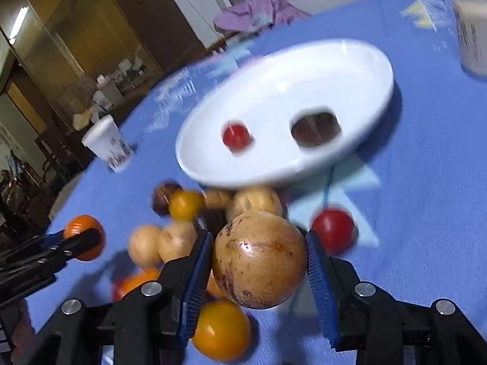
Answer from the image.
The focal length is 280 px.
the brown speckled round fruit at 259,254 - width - 3.8 centimetres.
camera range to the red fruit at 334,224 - 16.9 centimetres.
